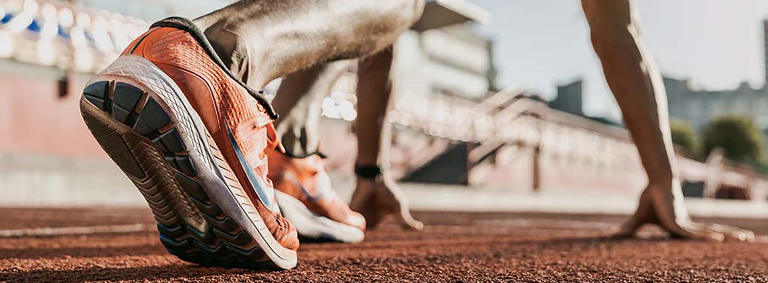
**Question:** How far back from the lens is the black shoe trim near (x=213, y=55) in m? Tell me briefly.
**Answer:** 1.064 m from the camera.

**Question:** The black shoe trim near (x=213, y=55), length end to end in m? Answer in a sentence.
**Answer:** I'd guess 0.139 m.

